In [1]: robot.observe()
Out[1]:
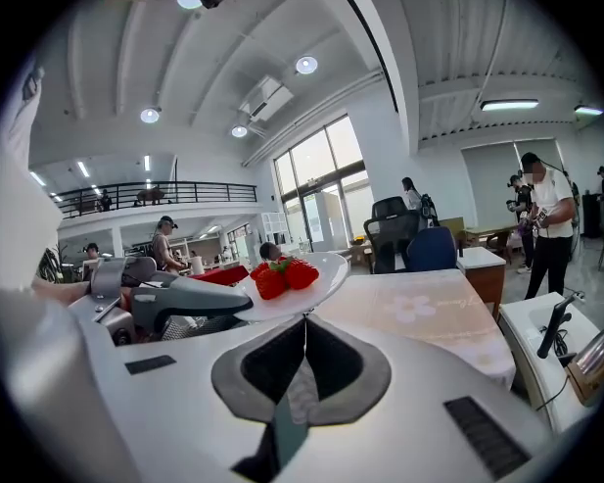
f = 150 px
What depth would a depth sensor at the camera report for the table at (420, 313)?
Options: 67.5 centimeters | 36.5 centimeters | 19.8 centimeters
36.5 centimeters
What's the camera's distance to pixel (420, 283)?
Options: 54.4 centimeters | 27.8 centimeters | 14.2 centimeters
54.4 centimeters
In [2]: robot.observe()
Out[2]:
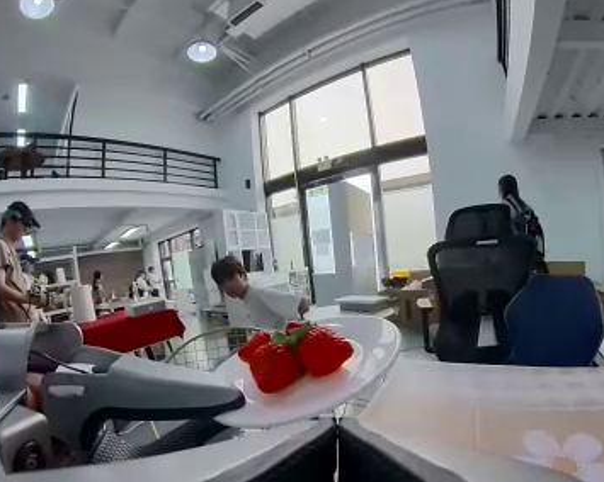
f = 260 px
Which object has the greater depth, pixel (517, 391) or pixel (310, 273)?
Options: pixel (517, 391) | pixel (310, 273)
pixel (310, 273)
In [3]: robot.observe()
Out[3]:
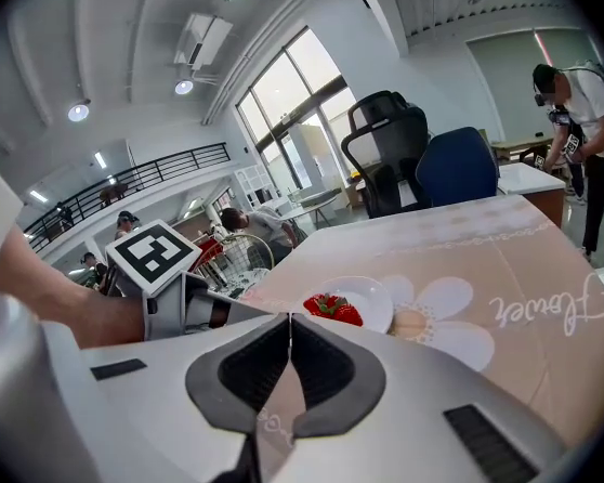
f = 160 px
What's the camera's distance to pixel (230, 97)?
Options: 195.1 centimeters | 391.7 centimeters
391.7 centimeters
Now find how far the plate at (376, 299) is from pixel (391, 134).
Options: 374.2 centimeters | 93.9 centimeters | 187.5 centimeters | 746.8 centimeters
93.9 centimeters
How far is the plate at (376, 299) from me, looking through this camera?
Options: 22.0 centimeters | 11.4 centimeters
22.0 centimeters
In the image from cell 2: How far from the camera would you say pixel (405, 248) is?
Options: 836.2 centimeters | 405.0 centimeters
405.0 centimeters
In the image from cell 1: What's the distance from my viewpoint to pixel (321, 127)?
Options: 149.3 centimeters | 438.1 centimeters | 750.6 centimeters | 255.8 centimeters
438.1 centimeters
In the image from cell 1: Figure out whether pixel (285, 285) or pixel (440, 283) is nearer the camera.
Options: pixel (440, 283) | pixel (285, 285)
pixel (285, 285)
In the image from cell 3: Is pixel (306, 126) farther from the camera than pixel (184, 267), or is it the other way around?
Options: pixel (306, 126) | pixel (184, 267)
pixel (306, 126)
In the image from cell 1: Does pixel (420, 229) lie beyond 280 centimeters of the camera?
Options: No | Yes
No
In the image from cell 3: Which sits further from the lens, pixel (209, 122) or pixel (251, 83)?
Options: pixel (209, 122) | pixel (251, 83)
pixel (209, 122)
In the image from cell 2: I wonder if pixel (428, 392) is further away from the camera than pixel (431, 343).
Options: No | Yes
No
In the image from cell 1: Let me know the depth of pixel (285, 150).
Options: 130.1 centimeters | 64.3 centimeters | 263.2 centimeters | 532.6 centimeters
532.6 centimeters
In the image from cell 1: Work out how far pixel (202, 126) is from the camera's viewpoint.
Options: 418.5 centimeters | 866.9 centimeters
418.5 centimeters
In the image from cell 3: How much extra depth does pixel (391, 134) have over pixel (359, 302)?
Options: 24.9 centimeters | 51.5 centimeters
51.5 centimeters
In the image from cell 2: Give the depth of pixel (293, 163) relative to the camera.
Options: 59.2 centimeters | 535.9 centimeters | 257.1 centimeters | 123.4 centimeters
535.9 centimeters
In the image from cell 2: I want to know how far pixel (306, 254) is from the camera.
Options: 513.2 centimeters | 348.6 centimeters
513.2 centimeters
